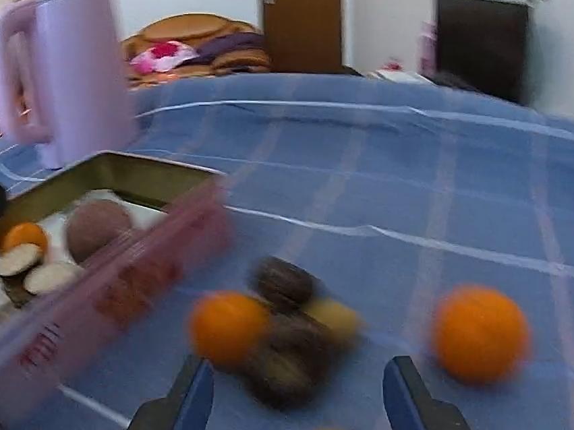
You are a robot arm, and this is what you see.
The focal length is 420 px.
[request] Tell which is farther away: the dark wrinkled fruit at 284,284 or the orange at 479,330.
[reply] It would be the dark wrinkled fruit.
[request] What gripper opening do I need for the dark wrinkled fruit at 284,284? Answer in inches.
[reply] Around 1.2 in across.
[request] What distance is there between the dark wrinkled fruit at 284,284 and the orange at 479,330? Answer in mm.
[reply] Approximately 93 mm.
